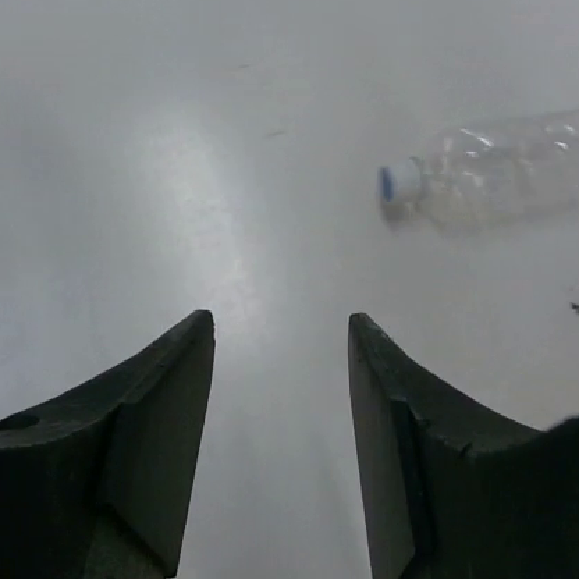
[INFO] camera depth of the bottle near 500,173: 17.0 inches
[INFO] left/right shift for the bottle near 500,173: right by 6.4 inches
